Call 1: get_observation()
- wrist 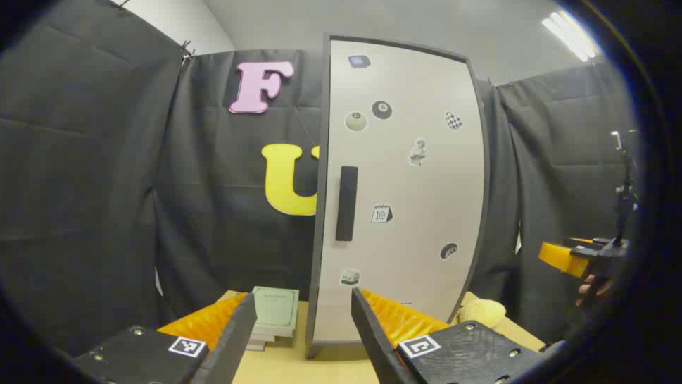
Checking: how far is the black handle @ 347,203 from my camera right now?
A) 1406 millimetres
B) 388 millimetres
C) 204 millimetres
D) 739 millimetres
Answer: B) 388 millimetres
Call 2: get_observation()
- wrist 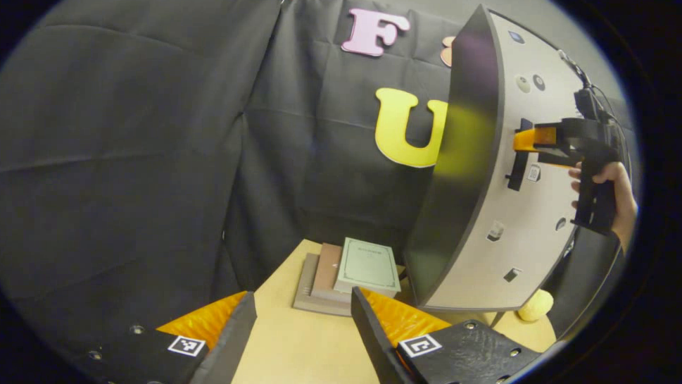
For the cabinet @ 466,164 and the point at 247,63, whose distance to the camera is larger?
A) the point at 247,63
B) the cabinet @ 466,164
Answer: A) the point at 247,63
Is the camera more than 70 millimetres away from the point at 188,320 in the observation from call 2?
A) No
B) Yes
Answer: B) Yes
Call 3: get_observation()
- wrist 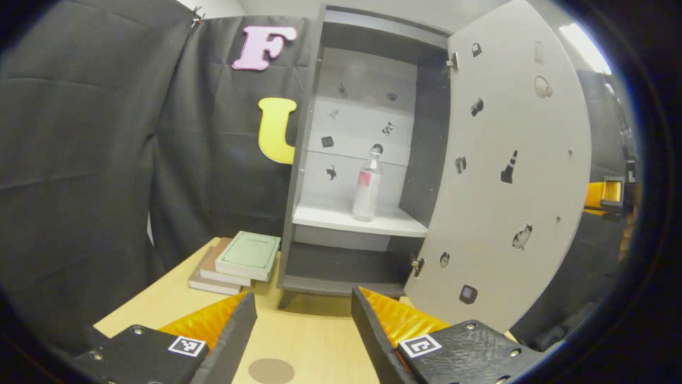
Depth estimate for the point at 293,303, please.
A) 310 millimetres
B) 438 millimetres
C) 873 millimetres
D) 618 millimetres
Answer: D) 618 millimetres
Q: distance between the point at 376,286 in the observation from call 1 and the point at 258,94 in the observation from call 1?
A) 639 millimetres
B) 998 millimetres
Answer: B) 998 millimetres
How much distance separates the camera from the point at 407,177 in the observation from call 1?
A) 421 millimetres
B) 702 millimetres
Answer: A) 421 millimetres
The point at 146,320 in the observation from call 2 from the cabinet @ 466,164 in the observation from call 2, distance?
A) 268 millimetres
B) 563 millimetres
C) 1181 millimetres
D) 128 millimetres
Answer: C) 1181 millimetres
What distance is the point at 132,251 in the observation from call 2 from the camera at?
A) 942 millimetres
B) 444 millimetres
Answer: B) 444 millimetres
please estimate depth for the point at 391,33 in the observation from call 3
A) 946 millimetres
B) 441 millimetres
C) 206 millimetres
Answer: B) 441 millimetres
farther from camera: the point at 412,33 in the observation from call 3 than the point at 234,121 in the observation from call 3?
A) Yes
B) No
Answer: B) No
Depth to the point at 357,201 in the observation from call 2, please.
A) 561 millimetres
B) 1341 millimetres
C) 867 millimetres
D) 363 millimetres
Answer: C) 867 millimetres
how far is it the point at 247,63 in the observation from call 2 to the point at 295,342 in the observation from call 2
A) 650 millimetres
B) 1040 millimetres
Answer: B) 1040 millimetres
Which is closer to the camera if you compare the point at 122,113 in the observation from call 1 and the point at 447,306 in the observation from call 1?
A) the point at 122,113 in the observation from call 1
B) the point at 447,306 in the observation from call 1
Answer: B) the point at 447,306 in the observation from call 1
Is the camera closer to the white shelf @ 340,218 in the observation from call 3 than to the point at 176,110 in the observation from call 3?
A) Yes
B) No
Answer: A) Yes
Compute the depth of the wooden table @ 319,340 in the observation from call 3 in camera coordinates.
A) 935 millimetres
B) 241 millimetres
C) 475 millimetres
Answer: C) 475 millimetres
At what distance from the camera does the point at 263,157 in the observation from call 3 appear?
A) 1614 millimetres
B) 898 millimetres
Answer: B) 898 millimetres
